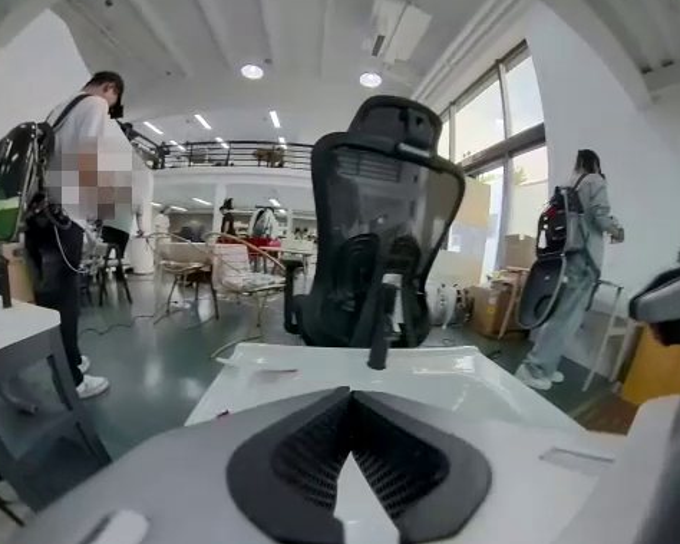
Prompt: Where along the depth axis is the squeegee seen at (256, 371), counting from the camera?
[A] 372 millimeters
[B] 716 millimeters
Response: [A] 372 millimeters

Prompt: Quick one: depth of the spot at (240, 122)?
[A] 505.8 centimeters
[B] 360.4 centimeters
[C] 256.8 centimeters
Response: [A] 505.8 centimeters

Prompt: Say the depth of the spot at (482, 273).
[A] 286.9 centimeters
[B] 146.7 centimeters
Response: [A] 286.9 centimeters

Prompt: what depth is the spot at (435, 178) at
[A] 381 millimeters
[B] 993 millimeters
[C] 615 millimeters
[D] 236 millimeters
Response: [C] 615 millimeters

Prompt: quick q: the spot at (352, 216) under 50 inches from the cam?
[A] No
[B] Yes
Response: [B] Yes

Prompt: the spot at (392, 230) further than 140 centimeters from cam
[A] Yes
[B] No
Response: [B] No

